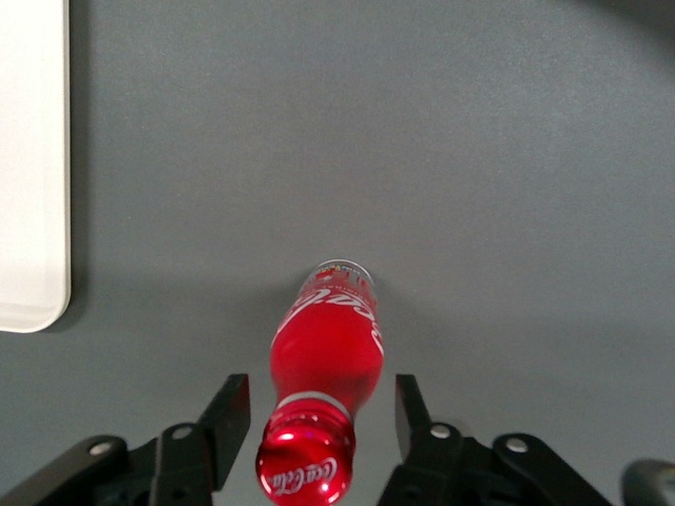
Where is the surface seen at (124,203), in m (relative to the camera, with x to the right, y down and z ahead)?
(-0.154, -0.035, 0.286)

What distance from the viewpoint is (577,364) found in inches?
11.81

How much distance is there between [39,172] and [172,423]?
0.681 ft

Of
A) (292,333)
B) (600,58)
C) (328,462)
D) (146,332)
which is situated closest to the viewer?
(328,462)

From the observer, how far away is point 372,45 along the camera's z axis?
0.265m

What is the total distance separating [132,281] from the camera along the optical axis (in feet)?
0.968

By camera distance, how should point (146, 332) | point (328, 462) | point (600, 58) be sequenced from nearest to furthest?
1. point (328, 462)
2. point (600, 58)
3. point (146, 332)

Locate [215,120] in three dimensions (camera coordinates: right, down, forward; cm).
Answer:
(-8.6, -9.0, 27.5)

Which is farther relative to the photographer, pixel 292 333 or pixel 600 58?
pixel 600 58

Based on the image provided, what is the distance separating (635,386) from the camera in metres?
0.302

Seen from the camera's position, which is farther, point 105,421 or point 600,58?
point 105,421

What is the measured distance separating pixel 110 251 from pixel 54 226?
0.137 feet

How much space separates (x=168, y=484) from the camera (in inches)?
3.08

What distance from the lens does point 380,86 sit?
26.9 centimetres

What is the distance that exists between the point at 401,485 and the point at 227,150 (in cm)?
24.9

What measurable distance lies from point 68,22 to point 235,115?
4.77 inches

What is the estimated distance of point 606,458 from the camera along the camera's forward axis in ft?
1.025

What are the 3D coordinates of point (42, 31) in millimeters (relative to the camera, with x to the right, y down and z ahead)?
(-196, -146, 264)

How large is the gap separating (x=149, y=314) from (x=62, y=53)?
18.4 cm

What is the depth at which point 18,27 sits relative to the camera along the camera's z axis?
0.264 meters

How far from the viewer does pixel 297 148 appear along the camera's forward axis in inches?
10.91

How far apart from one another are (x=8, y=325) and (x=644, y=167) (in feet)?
1.519

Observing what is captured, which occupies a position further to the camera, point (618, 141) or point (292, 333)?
point (618, 141)
